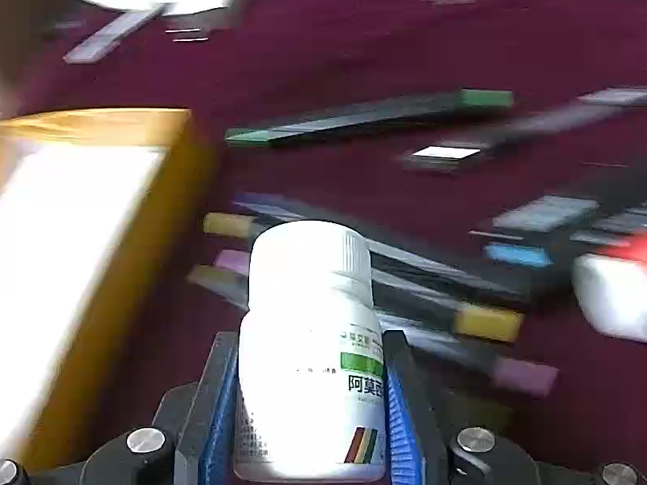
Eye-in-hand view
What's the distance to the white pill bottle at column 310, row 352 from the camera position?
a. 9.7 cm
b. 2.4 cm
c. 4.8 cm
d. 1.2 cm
a. 9.7 cm
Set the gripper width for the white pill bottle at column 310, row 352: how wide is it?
3.0 cm
